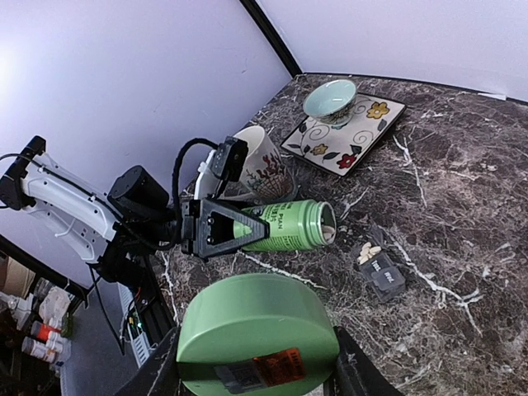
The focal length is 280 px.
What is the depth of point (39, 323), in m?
0.65
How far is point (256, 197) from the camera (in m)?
0.51
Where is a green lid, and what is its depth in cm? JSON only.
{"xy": [257, 336], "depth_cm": 6.6}
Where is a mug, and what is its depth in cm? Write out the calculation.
Pixel: (266, 176)
Edge pixels: (239, 180), (280, 157)
Span in the image = √((280 − 239)² + (180 − 157)²) = 47 px
True span ≈ 7.9 cm
Distance from the camera = focal length × true span ÷ span in the image = 280 × 7.9 ÷ 47 = 47.1 cm
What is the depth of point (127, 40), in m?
0.61
